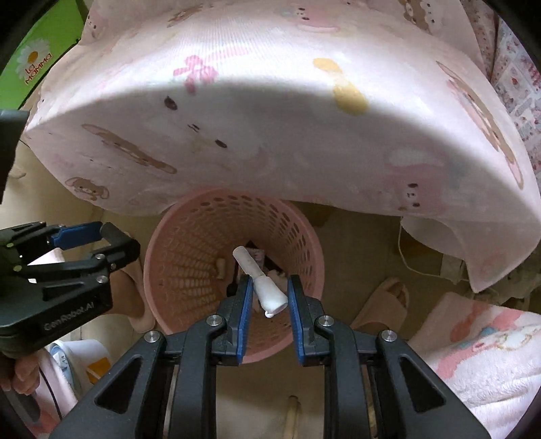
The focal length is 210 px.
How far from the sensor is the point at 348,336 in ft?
0.22

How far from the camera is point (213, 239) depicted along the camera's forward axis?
404 millimetres

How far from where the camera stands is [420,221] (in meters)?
0.21

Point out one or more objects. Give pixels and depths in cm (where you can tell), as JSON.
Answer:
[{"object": "white plastic tube", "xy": [258, 278], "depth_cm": 13.0}, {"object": "white cord", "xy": [409, 268]}, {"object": "green bin", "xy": [34, 60]}]

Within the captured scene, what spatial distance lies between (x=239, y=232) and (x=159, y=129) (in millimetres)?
344

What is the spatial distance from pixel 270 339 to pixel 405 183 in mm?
250

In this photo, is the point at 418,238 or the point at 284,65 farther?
the point at 418,238

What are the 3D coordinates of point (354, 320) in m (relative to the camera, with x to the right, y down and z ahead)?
(0.193, 0.213, 0.413)

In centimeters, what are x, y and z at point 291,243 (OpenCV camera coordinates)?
(3.6, 2.6, 34.4)

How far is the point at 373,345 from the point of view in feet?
0.21

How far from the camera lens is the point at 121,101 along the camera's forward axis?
0.07 meters

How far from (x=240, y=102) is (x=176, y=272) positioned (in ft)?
1.03

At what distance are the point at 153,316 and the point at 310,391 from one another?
0.43 metres

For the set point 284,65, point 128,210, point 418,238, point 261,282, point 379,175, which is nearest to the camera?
point 284,65

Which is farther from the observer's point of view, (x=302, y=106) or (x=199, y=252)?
(x=199, y=252)

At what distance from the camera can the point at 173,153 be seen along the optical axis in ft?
0.39

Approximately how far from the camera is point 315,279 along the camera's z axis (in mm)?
248

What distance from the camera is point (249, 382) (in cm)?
39.5
